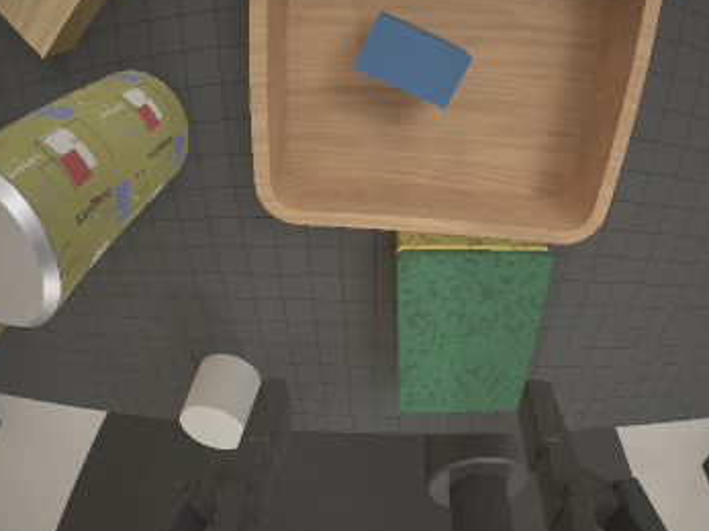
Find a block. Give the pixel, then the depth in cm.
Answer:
(413, 60), 16.2 cm

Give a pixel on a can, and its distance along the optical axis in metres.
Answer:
(54, 195), 0.123 metres

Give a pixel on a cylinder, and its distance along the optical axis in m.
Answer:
[219,401], 0.274 m

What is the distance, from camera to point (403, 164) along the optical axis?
220 mm

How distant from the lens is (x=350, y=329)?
28.6 centimetres

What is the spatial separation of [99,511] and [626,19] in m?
0.764

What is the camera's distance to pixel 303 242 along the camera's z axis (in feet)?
0.829

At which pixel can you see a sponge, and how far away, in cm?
[466, 319], 22.5 cm

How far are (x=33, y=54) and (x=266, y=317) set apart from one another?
0.214m

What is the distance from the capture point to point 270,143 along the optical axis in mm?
186

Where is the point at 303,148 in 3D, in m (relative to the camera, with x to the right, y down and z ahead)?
(-0.025, -0.057, 0.220)

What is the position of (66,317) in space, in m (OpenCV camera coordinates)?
(-0.218, 0.035, 0.302)

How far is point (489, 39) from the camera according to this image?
183 mm

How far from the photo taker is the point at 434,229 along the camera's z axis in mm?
199

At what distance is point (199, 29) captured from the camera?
19.2 cm

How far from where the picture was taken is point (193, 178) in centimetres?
23.6
